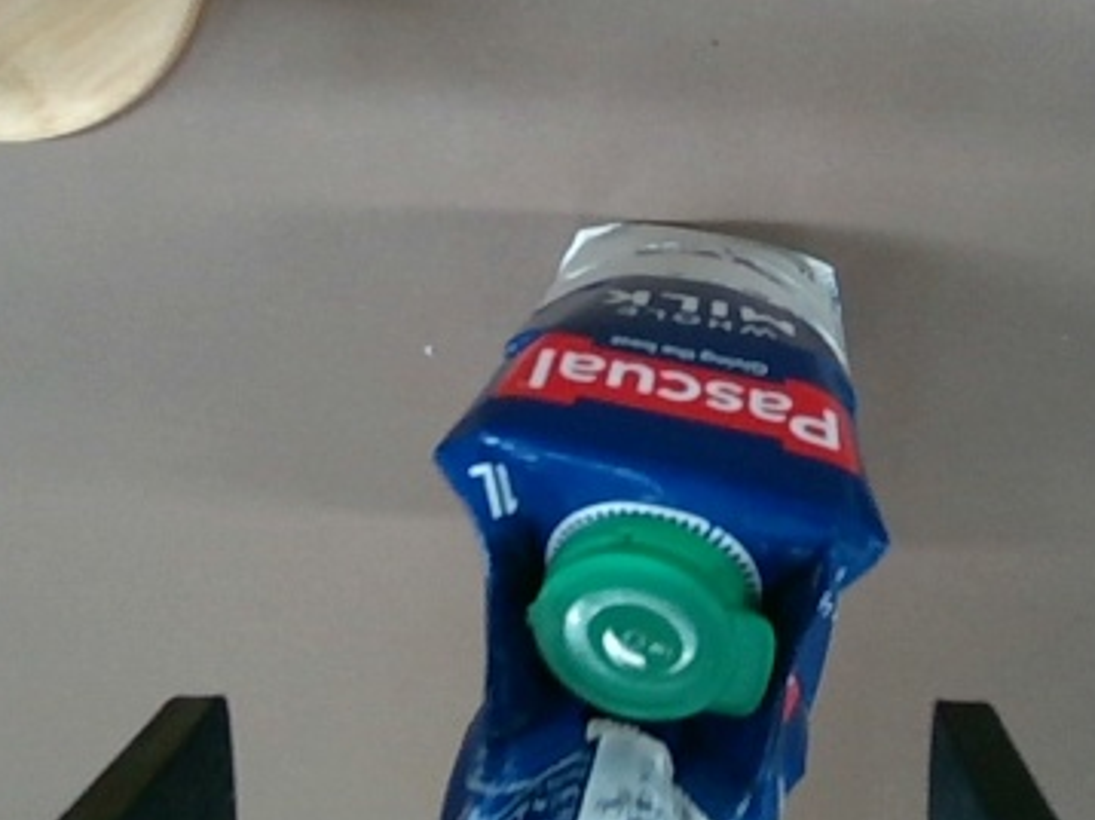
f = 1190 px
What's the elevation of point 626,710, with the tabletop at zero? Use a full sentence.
Relative to the tabletop, the height of point 626,710 is 7.4 in.

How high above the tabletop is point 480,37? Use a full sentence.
Relative to the tabletop, the height of point 480,37 is 0.0 in.

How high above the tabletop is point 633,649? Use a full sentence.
Point 633,649 is 7.5 in above the tabletop.

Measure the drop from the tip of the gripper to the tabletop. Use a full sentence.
The fingertips are 7.8 in off the tabletop.

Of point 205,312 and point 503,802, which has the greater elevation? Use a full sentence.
Of point 205,312 and point 503,802, point 503,802 is higher.

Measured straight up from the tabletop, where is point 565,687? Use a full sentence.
Relative to the tabletop, the height of point 565,687 is 7.3 in.

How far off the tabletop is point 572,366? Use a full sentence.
Relative to the tabletop, the height of point 572,366 is 6.3 in.

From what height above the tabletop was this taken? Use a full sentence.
The lens's height over the tabletop is 13.3 in.

